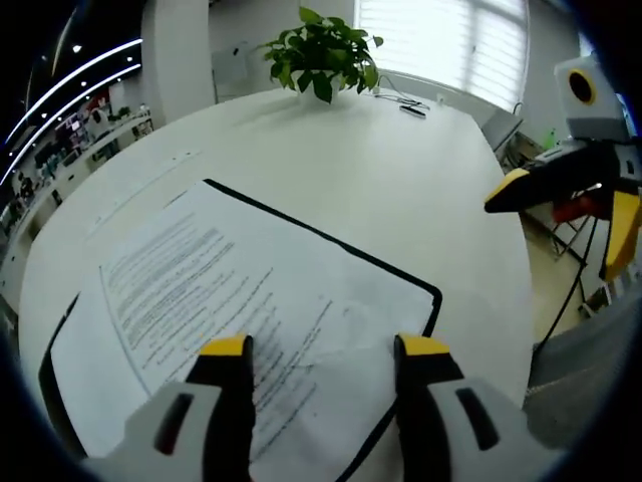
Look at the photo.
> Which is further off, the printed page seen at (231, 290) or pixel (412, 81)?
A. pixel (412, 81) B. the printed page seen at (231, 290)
A
